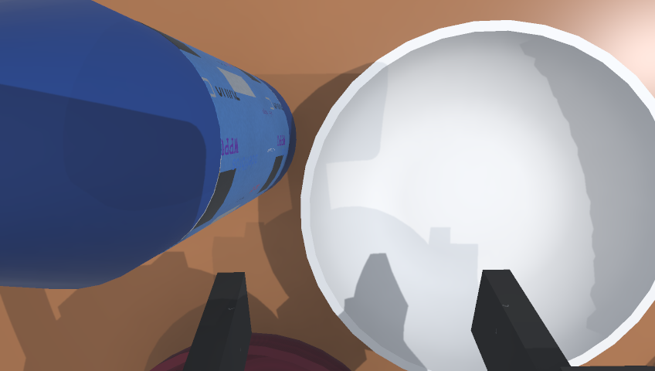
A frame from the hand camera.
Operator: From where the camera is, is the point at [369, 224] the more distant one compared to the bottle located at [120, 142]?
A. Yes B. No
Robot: A
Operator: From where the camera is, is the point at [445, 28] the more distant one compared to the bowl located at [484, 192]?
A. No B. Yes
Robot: A
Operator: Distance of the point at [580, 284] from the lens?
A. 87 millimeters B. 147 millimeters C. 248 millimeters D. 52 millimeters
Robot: B
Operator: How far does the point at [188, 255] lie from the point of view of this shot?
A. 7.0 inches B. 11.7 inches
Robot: A
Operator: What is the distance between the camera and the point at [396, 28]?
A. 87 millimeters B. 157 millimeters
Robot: B
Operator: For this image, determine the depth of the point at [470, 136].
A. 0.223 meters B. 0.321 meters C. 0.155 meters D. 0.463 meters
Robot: C
